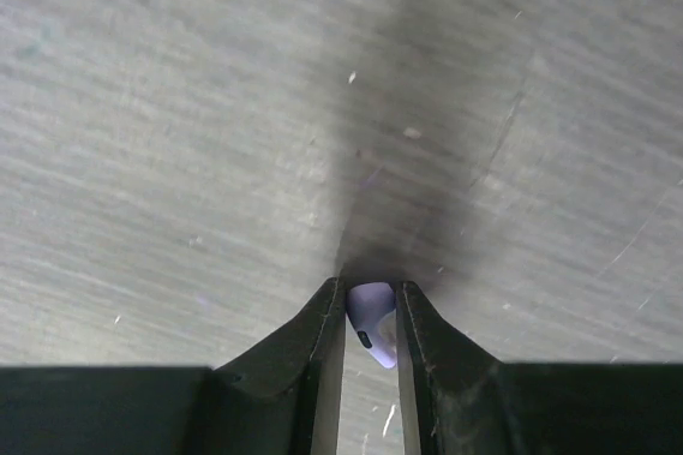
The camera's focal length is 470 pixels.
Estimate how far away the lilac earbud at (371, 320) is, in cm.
14.8
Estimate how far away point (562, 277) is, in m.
0.145
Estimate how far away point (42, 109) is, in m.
0.132
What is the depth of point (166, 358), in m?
0.172
